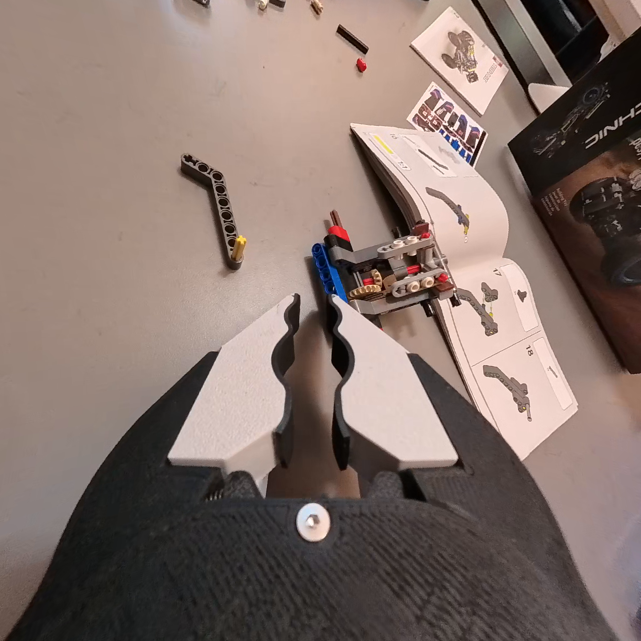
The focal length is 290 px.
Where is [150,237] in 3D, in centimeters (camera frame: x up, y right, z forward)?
(4.0, -8.3, 13.7)

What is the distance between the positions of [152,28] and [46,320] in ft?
0.622

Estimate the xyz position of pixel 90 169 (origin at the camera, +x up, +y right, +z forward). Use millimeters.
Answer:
(72, -111, 135)

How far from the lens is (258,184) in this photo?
172 millimetres

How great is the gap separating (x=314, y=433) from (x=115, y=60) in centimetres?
23.0

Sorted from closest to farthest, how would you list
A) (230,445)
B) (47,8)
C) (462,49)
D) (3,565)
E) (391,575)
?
(391,575), (230,445), (3,565), (47,8), (462,49)

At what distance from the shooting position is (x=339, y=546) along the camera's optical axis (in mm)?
47

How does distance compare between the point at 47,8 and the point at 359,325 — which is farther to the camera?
the point at 47,8

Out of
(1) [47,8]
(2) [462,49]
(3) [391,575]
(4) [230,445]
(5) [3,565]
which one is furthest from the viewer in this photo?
(2) [462,49]

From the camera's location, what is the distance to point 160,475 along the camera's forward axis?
5.9 cm

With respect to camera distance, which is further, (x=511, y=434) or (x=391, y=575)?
(x=511, y=434)

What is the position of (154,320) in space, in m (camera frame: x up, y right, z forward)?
(0.000, -0.075, 0.128)

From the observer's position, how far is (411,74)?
0.927ft

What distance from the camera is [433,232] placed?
194mm

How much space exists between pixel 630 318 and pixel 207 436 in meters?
0.359

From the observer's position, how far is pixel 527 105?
14.75 inches

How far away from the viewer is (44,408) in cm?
10.3

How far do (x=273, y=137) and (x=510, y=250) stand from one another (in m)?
0.221

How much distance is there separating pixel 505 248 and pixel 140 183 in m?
0.279

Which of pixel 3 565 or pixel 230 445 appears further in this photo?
pixel 3 565

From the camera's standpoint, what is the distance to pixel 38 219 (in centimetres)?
12.0

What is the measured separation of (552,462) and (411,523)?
0.220 metres

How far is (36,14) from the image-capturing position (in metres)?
0.146
